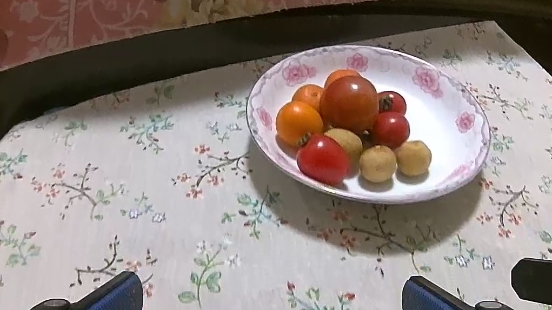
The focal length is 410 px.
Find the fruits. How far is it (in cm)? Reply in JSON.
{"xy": [352, 125], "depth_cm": 27.1}
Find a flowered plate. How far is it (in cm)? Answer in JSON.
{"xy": [454, 90], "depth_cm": 30.2}
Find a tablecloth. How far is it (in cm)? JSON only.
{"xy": [59, 210], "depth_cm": 26.4}
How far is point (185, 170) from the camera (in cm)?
29.2
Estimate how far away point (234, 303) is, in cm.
22.1
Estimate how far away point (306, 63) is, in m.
0.333
